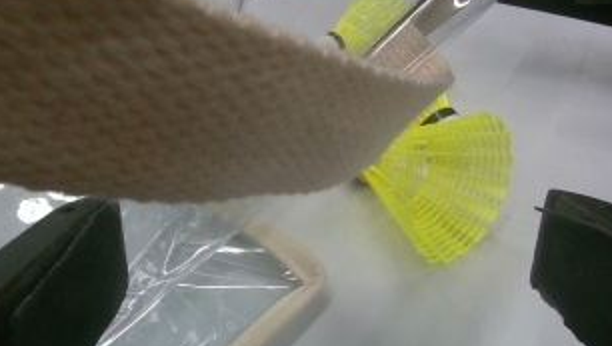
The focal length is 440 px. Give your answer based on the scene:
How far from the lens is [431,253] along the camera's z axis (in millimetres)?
193

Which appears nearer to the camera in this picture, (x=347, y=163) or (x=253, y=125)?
(x=253, y=125)

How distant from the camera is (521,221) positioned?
22.1 cm

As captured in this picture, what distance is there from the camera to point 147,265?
171mm

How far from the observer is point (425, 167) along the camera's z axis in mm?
222

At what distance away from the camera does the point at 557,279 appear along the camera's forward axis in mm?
83

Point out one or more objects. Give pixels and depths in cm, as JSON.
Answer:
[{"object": "shuttlecock", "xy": [451, 181], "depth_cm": 21.5}, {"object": "beige strap", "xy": [111, 91], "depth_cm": 3.8}]

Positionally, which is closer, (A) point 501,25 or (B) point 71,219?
(B) point 71,219

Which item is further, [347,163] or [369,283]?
[369,283]

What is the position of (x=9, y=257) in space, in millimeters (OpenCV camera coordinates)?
(-44, 12, 61)

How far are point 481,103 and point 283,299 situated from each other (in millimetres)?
233

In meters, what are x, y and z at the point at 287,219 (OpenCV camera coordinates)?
(-0.009, 0.022, 0.206)

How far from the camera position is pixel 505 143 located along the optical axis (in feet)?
0.673

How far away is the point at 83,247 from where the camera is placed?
2.75 inches

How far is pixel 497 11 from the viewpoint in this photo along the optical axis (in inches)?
20.30

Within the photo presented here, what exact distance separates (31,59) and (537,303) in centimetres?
19.6

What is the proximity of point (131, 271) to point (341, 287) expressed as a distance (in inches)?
3.32

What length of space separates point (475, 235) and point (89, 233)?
0.568 ft
